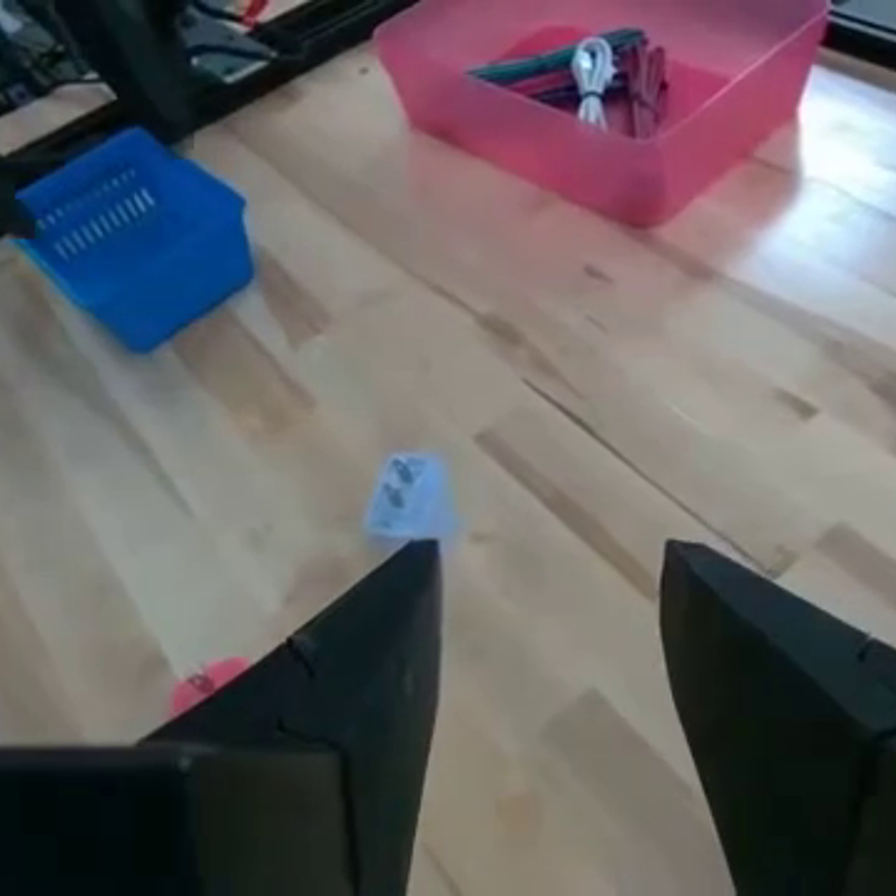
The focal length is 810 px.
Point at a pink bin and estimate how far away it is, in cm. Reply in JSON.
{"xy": [737, 46], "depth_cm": 55.1}
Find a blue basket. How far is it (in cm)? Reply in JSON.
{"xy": [135, 190], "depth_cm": 56.6}
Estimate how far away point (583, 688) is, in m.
0.33
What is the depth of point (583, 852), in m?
0.29
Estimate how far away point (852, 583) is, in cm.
33.7
